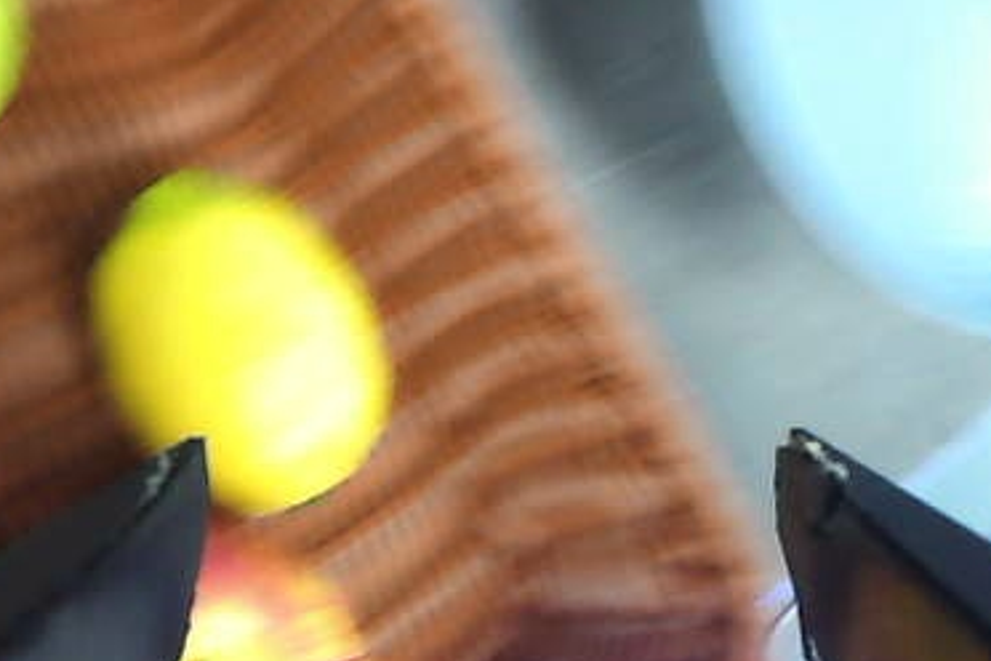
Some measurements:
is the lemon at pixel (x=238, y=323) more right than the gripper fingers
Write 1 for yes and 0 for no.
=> 0
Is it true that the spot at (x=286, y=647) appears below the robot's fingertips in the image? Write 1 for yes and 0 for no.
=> 1
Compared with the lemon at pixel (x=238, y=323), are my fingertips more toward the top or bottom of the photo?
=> bottom
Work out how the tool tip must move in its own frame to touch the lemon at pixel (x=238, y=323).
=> 5.6 cm to the left, 3.9 cm down, 12.3 cm forward
